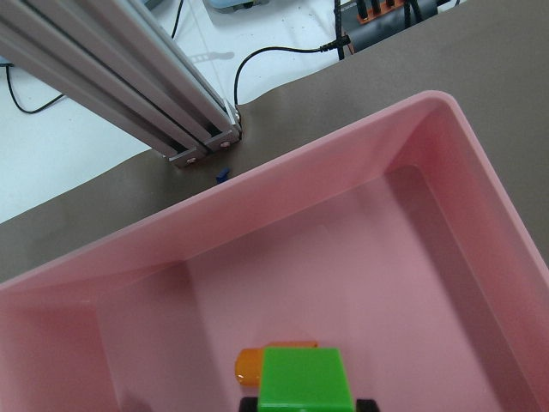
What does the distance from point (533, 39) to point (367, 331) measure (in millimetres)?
260

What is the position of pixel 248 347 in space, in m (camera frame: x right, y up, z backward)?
(-0.022, -0.113, -0.314)

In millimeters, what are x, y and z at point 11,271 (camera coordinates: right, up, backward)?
(-257, -65, -384)

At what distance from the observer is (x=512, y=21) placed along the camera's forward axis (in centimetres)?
31.4

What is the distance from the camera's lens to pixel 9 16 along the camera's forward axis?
0.165 metres

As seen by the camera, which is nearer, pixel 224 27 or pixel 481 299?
pixel 481 299

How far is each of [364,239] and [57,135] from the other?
44.6cm

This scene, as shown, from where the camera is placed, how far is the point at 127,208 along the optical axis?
36.4 cm

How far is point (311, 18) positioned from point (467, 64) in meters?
0.222

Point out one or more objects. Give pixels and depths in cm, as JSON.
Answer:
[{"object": "aluminium post", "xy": [129, 78], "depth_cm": 22.8}]

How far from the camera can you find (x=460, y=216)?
0.273 metres

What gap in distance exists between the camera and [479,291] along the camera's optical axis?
0.929 ft

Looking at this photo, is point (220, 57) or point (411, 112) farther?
point (220, 57)

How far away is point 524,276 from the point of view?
207 mm

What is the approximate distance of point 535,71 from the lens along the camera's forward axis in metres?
0.303

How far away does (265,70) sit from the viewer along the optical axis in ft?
1.562

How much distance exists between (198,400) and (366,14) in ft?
1.335

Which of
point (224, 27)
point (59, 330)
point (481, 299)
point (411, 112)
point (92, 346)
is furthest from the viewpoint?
point (224, 27)
